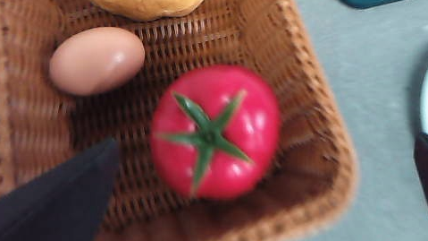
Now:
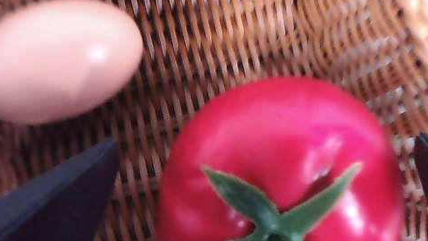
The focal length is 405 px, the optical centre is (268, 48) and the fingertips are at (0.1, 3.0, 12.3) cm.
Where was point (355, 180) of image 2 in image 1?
[244, 102]
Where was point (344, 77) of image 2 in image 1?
[266, 77]
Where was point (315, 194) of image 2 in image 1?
[225, 109]
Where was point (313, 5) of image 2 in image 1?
[249, 37]
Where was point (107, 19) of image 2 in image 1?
[126, 38]
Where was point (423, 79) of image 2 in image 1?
[301, 70]
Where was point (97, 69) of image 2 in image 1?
[118, 65]
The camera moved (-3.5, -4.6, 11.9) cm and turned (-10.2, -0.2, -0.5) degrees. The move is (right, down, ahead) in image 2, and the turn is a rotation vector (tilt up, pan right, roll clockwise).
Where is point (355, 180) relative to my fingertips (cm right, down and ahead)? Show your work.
Match in image 1: (244, 102)
Lens distortion: small
With the camera's turn undone = (244, 102) rotated by (10.2, 0.2, 0.5) degrees = (245, 29)
Disparity in y = 29 - 180 = -151 px
Pixels from centre = 29 - 48 = -19 px
Depth = (focal length · move down - pixels from centre · move ahead) / disparity = (405 · (-4.6) - (-19) · 11.9) / (-151) = (-1863 - (-226.1)) / (-151) = -1636.9 / (-151) = 10.8 cm
Right of the camera = (x - centre x) · depth / focal length = (355 - 268) · 10.8 / 405 = 2.3 cm
Down from the camera = (y - centre y) · depth / focal length = (180 - 48) · 10.8 / 405 = 3.5 cm
Offset = (right, down, depth) - fingertips = (2.3, 3.5, 10.8) - (0.1, 3.0, 12.3) = (2.2, 0.5, -1.5) cm
Between the fingers? maybe
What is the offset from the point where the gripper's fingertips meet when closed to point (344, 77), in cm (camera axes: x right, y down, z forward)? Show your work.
Match in image 1: (266, 77)
Lens distortion: small
With the camera's turn undone = (266, 77) rotated by (10.2, 0.2, 0.5) degrees = (267, 5)
Disparity in x = 267 - 344 = -77 px
Pixels from centre = 267 - 268 = -1 px
Depth = (focal length · move right - pixels from centre · move ahead) / disparity = (405 · (-3.5) - (-1) · 11.9) / (-77) = (-1417.5 - (-11.9)) / (-77) = -1405.6 / (-77) = 18.3 cm
Right of the camera = (x - centre x) · depth / focal length = (344 - 268) · 18.3 / 405 = 3.4 cm
Down from the camera = (y - centre y) · depth / focal length = (77 - 48) · 18.3 / 405 = 1.3 cm
Offset = (right, down, depth) - fingertips = (3.4, 1.3, 18.3) - (0.1, 3.0, 12.3) = (3.3, -1.7, 6.0) cm
Between the fingers? no
